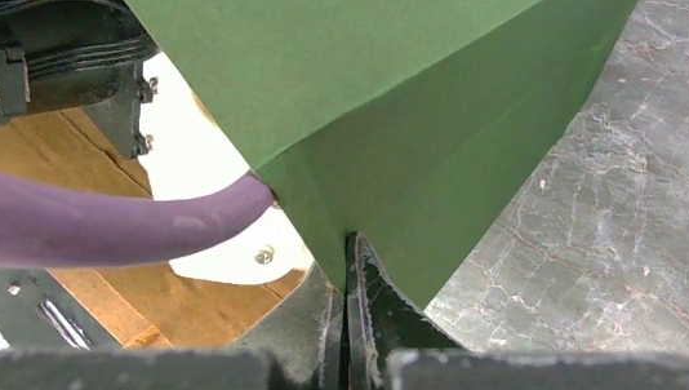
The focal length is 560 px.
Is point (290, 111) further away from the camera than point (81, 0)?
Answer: No.
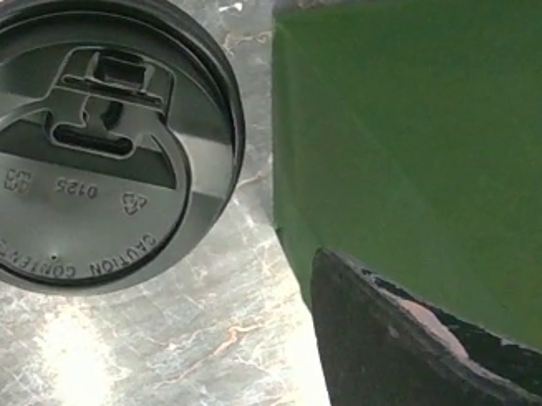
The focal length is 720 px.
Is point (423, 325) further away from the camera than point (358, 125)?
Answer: No.
